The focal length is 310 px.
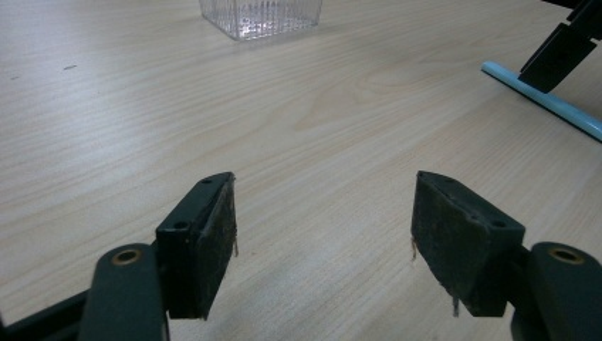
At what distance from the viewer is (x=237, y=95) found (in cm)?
21.5

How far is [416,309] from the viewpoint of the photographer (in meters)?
0.119

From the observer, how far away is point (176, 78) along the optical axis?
224 millimetres

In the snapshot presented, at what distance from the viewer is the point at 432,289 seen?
126mm

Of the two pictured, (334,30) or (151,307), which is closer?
(151,307)

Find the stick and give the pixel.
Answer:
(548, 104)

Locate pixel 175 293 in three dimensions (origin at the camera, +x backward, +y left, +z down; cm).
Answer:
(-6.8, 2.8, 2.7)

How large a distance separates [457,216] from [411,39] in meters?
0.294

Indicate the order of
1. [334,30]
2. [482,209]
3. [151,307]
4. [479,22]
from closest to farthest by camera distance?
[151,307] < [482,209] < [334,30] < [479,22]

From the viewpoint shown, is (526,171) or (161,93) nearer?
(526,171)

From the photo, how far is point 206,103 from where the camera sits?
0.205 metres

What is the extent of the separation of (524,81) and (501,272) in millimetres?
235

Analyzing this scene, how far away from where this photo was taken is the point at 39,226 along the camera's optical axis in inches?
5.09

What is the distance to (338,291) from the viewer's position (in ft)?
0.398

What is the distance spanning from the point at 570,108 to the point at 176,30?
33.0 cm

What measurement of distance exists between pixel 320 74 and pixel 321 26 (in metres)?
0.107

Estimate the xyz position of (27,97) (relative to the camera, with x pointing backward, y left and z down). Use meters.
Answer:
(-0.192, 0.172, -0.046)

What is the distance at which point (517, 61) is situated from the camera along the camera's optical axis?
300 mm
